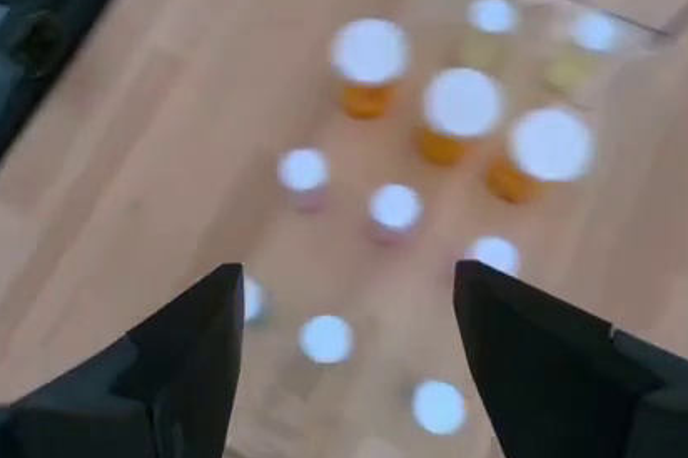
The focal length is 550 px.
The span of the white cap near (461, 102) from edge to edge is 0.05 metres.
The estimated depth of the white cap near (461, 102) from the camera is 0.33 metres.
